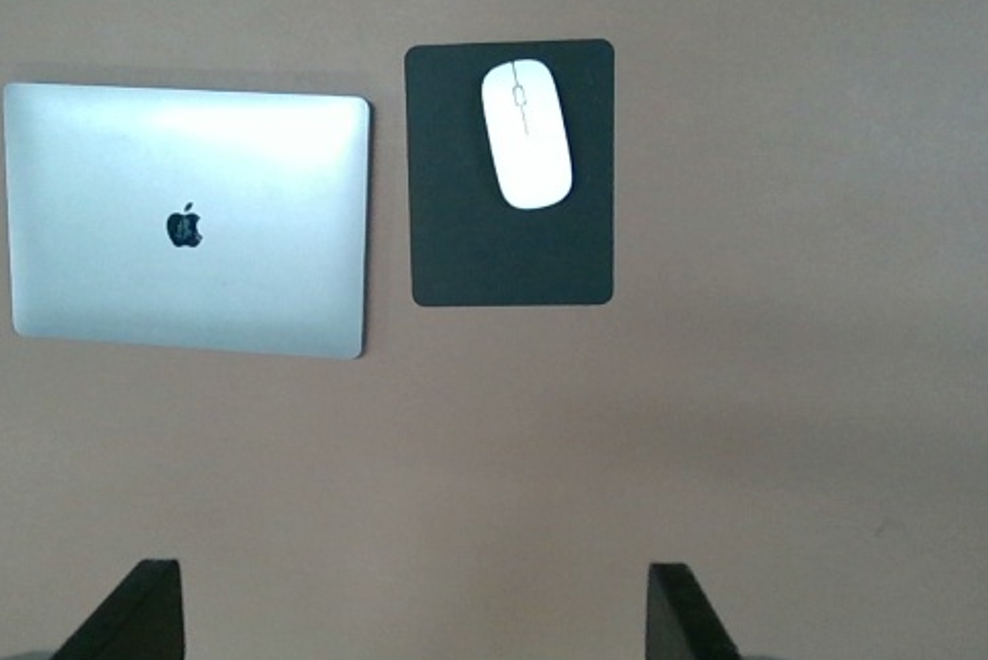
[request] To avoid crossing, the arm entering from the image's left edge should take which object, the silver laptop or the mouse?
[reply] The silver laptop.
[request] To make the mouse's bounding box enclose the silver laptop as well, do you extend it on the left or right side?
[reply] Left.
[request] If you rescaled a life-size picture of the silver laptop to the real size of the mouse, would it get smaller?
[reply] Yes.
